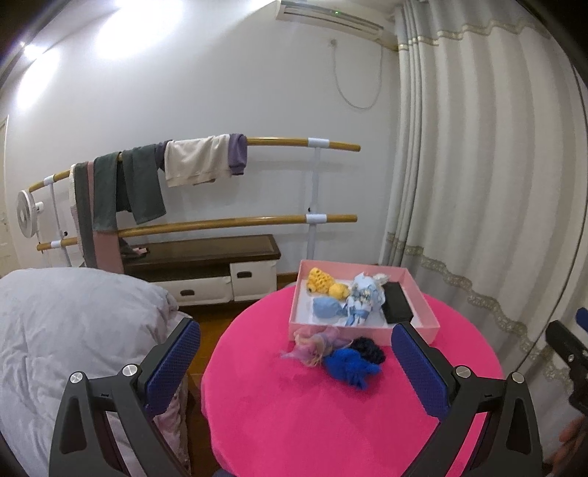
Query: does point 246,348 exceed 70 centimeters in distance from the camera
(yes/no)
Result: no
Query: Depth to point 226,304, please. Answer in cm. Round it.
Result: It's about 159 centimeters away.
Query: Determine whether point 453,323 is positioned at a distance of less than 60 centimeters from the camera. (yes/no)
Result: yes
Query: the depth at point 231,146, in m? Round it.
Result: Point 231,146 sits about 1.12 meters away.
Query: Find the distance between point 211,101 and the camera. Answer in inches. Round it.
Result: Its depth is about 48 inches.
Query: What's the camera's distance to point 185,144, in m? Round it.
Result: It's 1.07 meters away.
